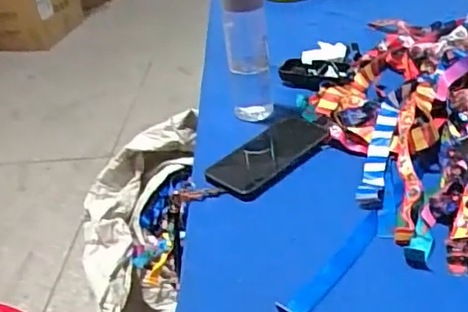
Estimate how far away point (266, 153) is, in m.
0.73
